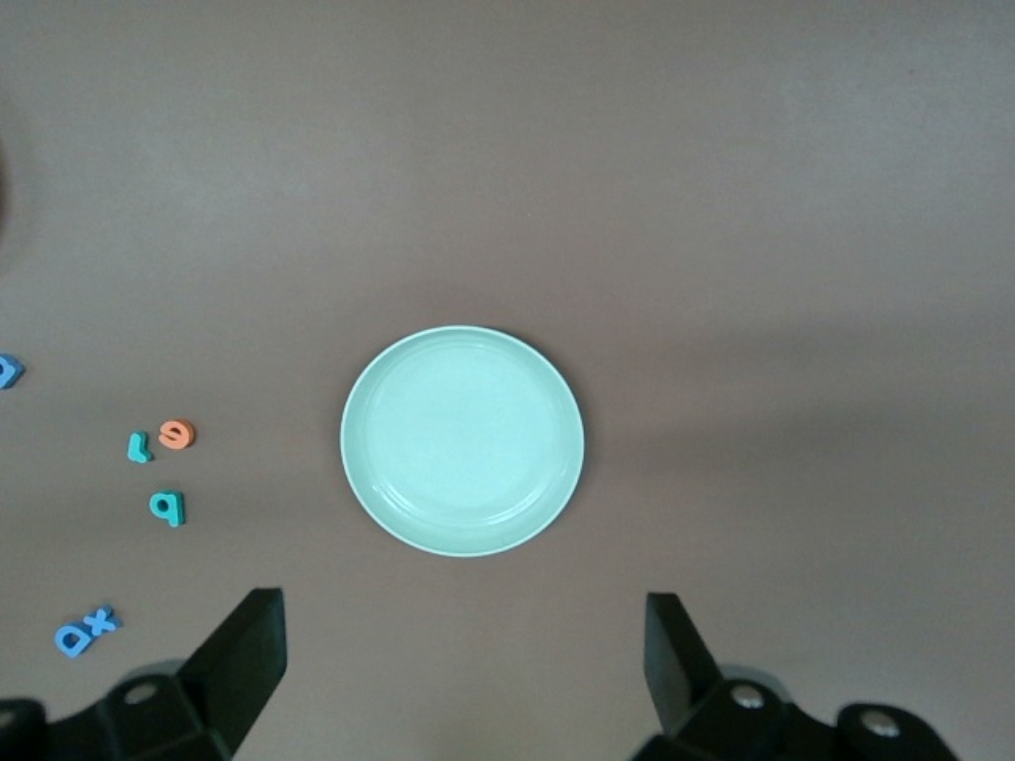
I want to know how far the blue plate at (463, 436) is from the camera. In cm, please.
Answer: 52.2 cm
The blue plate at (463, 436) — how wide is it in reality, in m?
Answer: 0.198 m
